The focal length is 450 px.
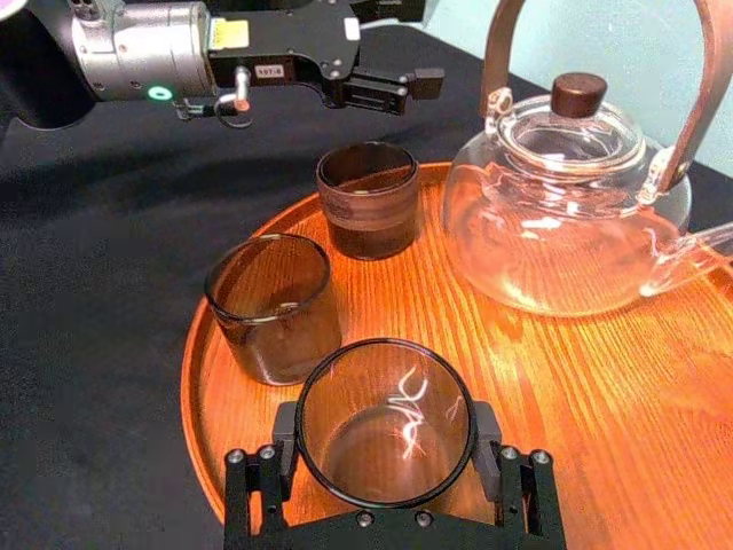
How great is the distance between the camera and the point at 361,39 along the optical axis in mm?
719

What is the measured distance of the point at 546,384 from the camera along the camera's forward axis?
0.796 ft

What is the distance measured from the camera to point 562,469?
0.688 ft

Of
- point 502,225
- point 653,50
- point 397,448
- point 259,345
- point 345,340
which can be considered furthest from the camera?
point 653,50

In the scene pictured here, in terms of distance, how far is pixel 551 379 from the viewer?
245 millimetres

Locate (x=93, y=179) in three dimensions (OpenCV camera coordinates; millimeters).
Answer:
(-283, -106, 459)

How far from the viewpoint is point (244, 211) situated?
1.290 feet

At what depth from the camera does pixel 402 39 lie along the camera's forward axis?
0.704m

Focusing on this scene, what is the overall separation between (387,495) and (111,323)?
22.9cm

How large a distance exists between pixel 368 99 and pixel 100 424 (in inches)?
9.88

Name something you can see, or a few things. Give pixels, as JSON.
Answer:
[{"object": "glass", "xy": [386, 425]}]

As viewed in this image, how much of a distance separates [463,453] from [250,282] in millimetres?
164

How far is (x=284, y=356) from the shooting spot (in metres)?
0.238

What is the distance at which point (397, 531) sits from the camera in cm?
12.1

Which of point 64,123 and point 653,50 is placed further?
point 653,50

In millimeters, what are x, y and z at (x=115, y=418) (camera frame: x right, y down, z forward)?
(-144, 77, 253)

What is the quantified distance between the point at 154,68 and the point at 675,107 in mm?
430

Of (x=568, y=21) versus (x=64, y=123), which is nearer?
(x=64, y=123)
